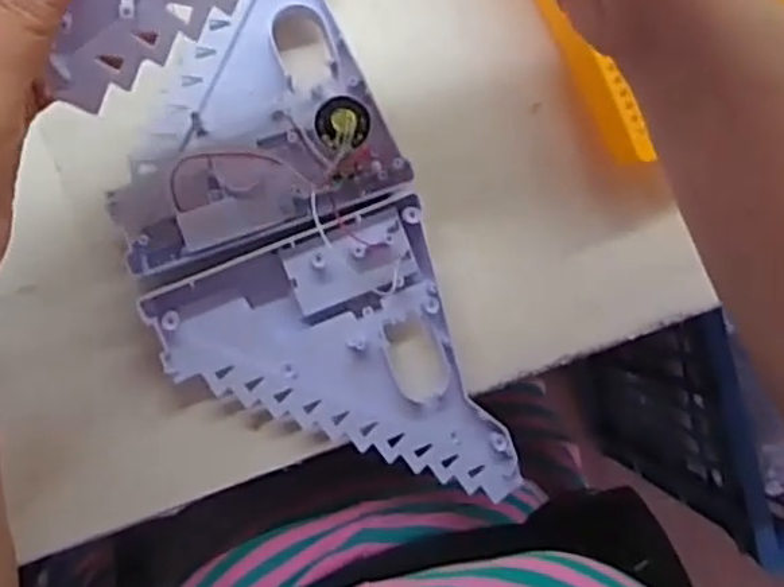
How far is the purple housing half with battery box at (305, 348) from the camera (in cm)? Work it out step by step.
Opposite edges: (382, 200), (498, 501)
True size ≈ 15.7 cm
Size in the image = √((498 - 382)² + (501 - 200)²) = 323 px
Focal length ≈ 830 px
Depth = focal length · true size / size in the image = 830 · 15.7 / 323 = 40.3 cm
